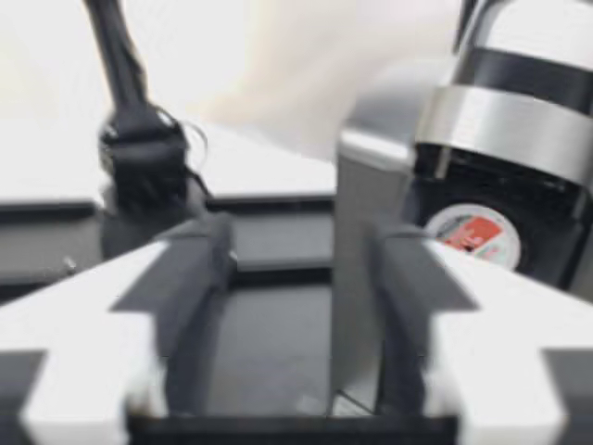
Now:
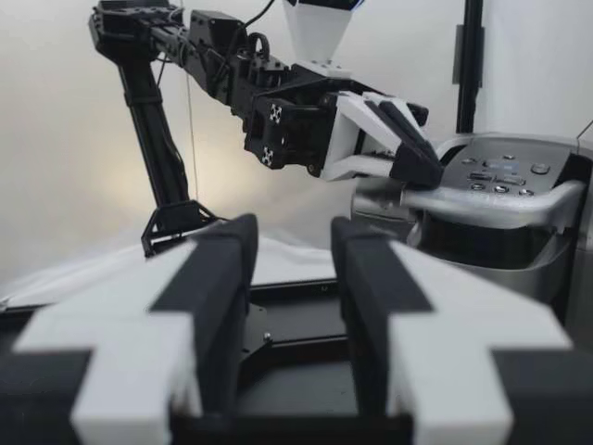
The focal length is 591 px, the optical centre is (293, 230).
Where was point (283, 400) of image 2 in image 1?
[245, 328]
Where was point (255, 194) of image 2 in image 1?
[228, 91]
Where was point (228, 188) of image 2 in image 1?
[199, 82]
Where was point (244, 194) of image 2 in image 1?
[216, 89]
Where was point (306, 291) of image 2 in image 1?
[277, 206]
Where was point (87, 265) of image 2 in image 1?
[40, 158]
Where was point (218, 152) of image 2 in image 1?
[189, 40]
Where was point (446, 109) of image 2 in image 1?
[446, 14]
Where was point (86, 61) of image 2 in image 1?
out of view
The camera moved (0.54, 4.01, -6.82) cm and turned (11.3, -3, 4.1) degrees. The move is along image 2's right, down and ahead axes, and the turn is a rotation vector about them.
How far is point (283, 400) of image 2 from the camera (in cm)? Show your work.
Same point in image 1: (245, 328)
Lens distortion: small
Without the rotation = (245, 328) rotated by (-11.3, 3, -4.1) degrees = (286, 455)
Parallax in y = 455 - 400 = 55 px
Pixels from centre = 455 - 230 = 225 px
Depth = (focal length * move down - pixels from centre * move ahead) / parallax = (591 * 4.01 - 225 * (-6.82)) / 55 = (2369.91 - (-1534.5)) / 55 = 3904.41 / 55 = 71.0 cm
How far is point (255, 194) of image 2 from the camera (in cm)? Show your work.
Same point in image 1: (228, 91)
Lens distortion: small
Without the rotation = (228, 91) rotated by (-11.3, 3, -4.1) degrees = (255, 214)
Parallax in y = 214 - 194 = 20 px
Pixels from centre = 214 - 230 = -16 px
Depth = (focal length * move down - pixels from centre * move ahead) / parallax = (591 * 4.01 - (-16) * (-6.82)) / 20 = (2369.91 - 109.12) / 20 = 2260.79 / 20 = 113.0 cm
